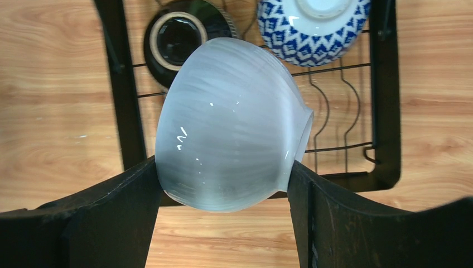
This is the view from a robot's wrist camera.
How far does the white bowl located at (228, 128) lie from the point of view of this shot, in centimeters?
The depth is 11.2 cm.

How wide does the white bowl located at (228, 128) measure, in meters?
About 0.079 m, judging by the image.

